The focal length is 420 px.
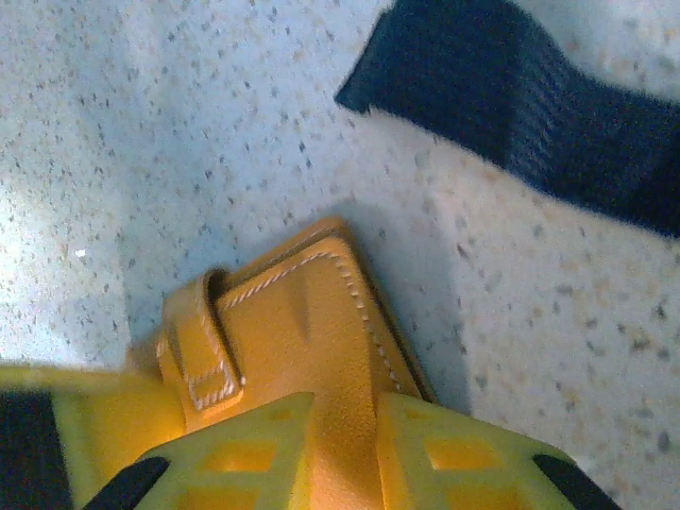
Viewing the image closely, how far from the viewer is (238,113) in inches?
5.09

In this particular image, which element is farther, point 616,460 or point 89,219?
point 89,219

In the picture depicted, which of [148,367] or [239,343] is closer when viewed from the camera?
[239,343]

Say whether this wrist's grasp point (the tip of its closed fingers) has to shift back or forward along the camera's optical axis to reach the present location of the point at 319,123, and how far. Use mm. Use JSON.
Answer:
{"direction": "forward", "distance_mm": 23}

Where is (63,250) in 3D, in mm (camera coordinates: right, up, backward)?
(-119, 4, -176)

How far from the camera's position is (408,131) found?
0.340 ft

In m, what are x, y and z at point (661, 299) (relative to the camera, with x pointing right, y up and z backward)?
(0.062, -0.008, -0.080)

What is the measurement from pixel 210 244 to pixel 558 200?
101 millimetres

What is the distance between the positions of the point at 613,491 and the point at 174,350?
0.109 metres

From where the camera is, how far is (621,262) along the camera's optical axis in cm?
8.3

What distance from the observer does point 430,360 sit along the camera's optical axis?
0.333 feet

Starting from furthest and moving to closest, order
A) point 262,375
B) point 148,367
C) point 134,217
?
point 134,217 → point 148,367 → point 262,375

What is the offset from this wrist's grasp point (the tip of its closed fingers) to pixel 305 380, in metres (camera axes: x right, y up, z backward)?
(-0.010, 0.005, -0.007)

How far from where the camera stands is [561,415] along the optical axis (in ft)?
0.289

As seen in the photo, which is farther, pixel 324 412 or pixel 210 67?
pixel 210 67

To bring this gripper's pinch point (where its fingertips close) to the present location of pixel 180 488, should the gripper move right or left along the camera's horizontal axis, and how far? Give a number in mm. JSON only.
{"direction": "left", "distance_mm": 24}

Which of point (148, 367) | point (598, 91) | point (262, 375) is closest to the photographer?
point (598, 91)

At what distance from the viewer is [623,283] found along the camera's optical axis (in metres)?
0.083

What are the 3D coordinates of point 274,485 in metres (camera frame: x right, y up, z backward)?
(-0.009, -0.031, -0.057)

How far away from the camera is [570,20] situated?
87mm

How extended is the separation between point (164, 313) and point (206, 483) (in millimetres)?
71

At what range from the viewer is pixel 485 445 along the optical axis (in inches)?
2.68

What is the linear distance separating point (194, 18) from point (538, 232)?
0.128m

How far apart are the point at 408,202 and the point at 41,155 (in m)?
0.173

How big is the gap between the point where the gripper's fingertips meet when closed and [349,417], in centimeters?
0.3

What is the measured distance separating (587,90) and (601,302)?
43mm

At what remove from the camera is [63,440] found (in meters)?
0.078
